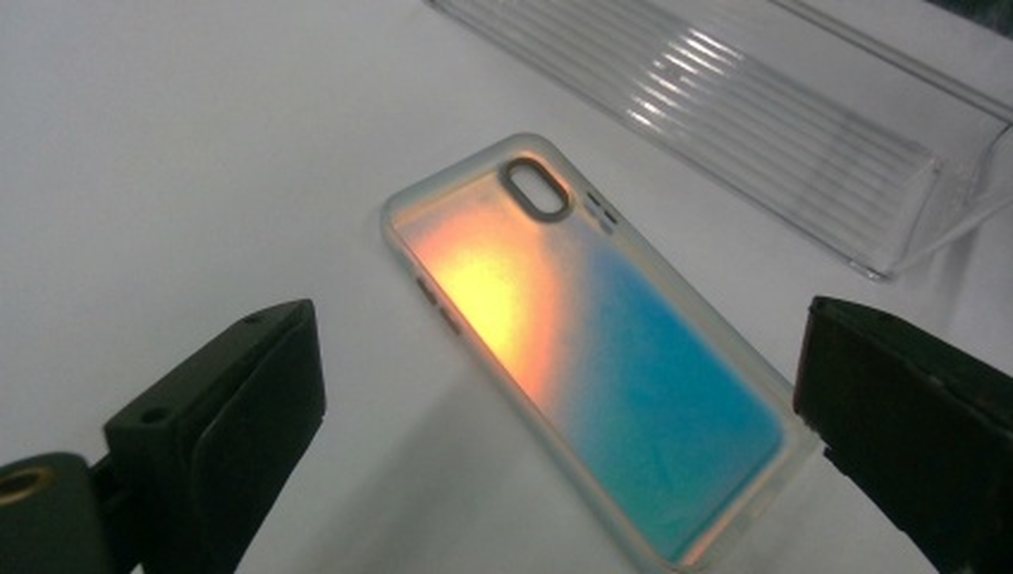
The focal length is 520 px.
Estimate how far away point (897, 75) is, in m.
0.275
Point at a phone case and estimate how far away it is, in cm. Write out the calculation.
Pixel: (648, 395)
Endpoints: (465, 161), (748, 519)
Apparent size = √((748 - 465)² + (519 - 161)²) = 456 px
Actual size ≈ 15.5 cm
Distance from the camera = focal length × actual size / apparent size = 520 × 15.5 / 456 = 17.7 cm
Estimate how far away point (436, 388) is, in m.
0.157
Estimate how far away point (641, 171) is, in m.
0.215
